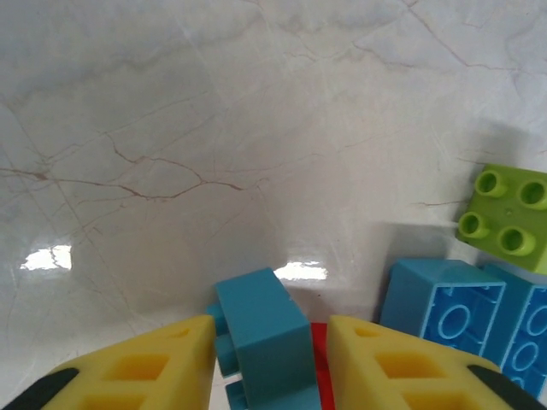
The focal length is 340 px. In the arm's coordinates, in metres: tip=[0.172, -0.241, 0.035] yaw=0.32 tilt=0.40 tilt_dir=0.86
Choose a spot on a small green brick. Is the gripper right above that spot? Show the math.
Small green brick: at (504, 221)
Spot straight below the gripper: (271, 333)
Gap right in the image ≈ 0.088 m
Gap up in the image ≈ 0.023 m
Image right, in the arm's axes = (cos(yaw), sin(yaw)) = (cos(0.32), sin(0.32)) = (0.949, 0.315)
Image up, in the arm's axes = (-sin(yaw), cos(yaw)) = (-0.315, 0.949)
Move = gap right × image right + gap up × image up = 0.088 × (0.949, 0.315) + 0.023 × (-0.315, 0.949) = (0.076, 0.050) m
Target = tip + move = (0.172, -0.241) + (0.076, 0.050) = (0.248, -0.191) m
Length of the move = √(0.076² + 0.050²) = 0.091 m
Lined up (within 0.02 m)? 0.091 ≥ 0.02, so no
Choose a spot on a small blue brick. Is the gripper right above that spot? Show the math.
Small blue brick: at (443, 302)
Spot straight below the gripper: (271, 333)
Gap right in the image ≈ 0.060 m
Gap up in the image ≈ -0.002 m
Image right, in the arm's axes = (cos(yaw), sin(yaw)) = (cos(0.32), sin(0.32)) = (0.949, 0.315)
Image up, in the arm's axes = (-sin(yaw), cos(yaw)) = (-0.315, 0.949)
Move = gap right × image right + gap up × image up = 0.060 × (0.949, 0.315) + (-0.002) × (-0.315, 0.949) = (0.058, 0.017) m
Target = tip + move = (0.172, -0.241) + (0.058, 0.017) = (0.230, -0.224) m
Length of the move = √(0.058² + 0.017²) = 0.060 m
Lined up (within 0.02 m)? 0.060 ≥ 0.02, so no
